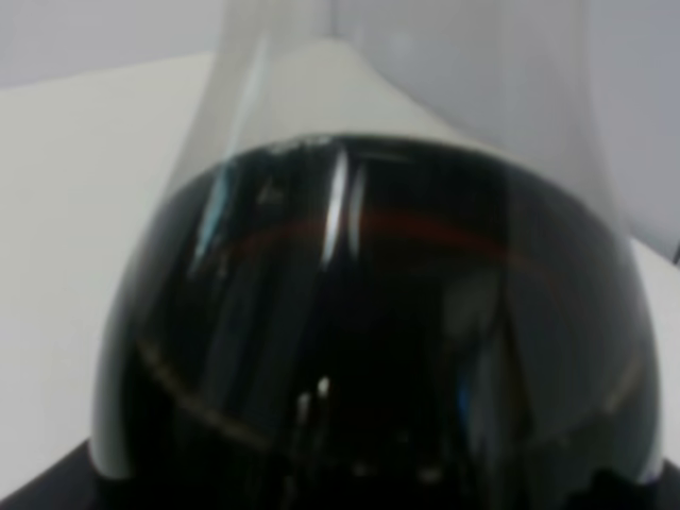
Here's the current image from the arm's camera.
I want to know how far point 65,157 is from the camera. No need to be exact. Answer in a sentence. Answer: Its depth is about 45 cm.
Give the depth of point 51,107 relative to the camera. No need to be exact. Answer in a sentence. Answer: It's roughly 50 cm from the lens.
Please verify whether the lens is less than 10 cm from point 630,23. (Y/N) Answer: N
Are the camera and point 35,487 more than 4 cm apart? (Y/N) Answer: Y
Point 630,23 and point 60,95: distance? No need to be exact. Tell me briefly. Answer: Around 41 cm, point to point.
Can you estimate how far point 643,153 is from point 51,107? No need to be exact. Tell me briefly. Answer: Best guess: 42 cm.
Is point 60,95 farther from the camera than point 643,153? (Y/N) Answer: Y
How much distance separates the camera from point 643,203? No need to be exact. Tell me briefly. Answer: 35 cm, roughly.
